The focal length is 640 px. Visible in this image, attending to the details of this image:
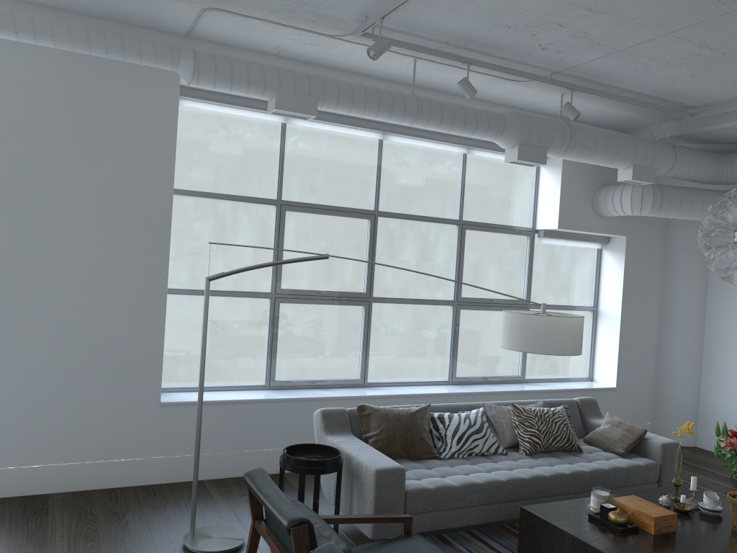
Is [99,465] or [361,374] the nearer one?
[99,465]

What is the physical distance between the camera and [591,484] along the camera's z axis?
428 cm

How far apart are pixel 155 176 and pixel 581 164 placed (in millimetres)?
4055

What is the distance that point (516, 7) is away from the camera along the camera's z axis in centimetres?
372

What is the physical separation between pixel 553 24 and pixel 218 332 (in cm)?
1528

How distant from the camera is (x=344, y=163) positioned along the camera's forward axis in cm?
2294

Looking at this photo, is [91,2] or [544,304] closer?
[544,304]

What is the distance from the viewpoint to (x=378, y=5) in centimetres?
382

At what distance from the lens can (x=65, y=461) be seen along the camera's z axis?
171 inches

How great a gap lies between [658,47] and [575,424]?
289cm

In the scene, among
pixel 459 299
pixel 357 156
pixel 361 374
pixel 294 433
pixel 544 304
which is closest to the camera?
pixel 544 304

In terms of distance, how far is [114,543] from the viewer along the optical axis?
362 centimetres

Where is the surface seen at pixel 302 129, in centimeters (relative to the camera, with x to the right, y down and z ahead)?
(-220, -492, 2135)

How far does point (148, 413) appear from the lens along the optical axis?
4.57m

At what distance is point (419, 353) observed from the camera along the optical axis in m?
24.3

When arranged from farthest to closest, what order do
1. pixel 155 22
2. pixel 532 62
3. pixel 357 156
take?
pixel 357 156 → pixel 532 62 → pixel 155 22

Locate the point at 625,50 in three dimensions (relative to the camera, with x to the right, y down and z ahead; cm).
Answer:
(173, -152, 429)

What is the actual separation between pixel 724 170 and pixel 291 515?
5551mm

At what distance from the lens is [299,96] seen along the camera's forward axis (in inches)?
168

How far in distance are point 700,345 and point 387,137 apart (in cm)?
401

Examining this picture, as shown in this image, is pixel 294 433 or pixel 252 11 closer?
pixel 252 11

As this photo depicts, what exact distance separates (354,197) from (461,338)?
23.9 ft

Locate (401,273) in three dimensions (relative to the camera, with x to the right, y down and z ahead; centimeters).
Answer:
(124, -12, 2359)
